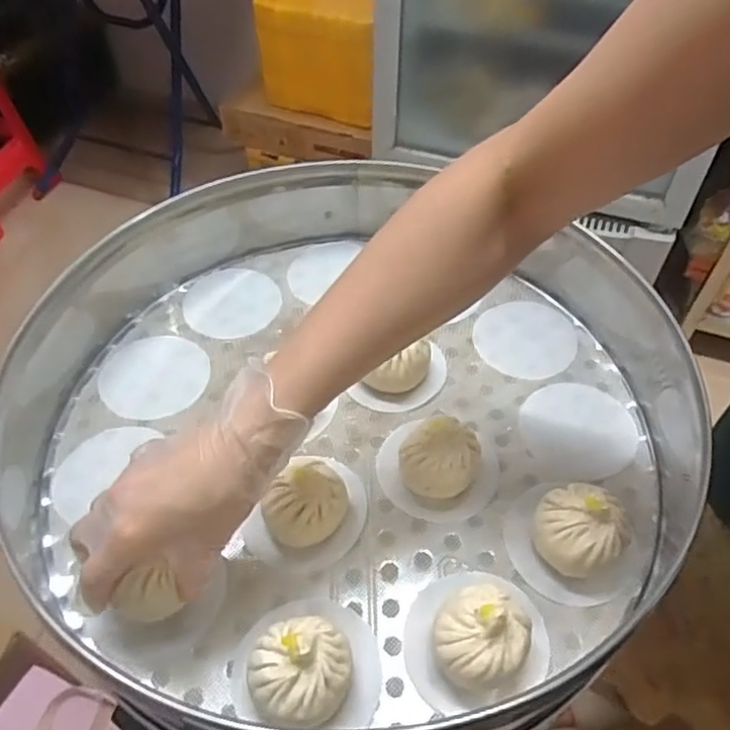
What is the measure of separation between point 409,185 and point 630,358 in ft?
0.899

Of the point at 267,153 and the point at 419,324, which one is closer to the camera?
the point at 419,324

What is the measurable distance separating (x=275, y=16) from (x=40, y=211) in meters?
0.924

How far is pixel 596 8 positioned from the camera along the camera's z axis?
3.479ft

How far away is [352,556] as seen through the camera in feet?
1.546

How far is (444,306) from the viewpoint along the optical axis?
1.236 feet

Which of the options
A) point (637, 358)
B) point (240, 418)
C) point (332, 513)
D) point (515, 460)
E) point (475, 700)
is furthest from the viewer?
point (637, 358)

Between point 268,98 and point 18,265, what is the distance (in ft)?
2.859

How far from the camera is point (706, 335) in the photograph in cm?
138.0

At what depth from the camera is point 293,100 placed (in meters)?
1.574

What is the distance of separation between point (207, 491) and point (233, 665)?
14.1 cm

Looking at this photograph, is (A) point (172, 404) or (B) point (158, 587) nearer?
(B) point (158, 587)

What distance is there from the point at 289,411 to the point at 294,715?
179mm

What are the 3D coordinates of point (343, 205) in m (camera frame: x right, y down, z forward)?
(-0.023, -0.167, 0.668)

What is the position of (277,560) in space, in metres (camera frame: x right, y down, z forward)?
(-0.064, 0.143, 0.466)

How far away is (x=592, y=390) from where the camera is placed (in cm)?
56.0

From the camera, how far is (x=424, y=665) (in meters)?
0.415

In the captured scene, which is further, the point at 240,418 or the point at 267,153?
the point at 267,153

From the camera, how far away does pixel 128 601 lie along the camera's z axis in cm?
40.0

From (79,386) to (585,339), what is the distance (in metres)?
0.470

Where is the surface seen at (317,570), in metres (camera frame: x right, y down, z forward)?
(-0.034, 0.151, 0.464)

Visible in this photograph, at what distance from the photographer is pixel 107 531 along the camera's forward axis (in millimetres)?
363

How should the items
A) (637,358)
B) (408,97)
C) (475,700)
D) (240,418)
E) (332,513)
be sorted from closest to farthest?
(240,418) → (475,700) → (332,513) → (637,358) → (408,97)
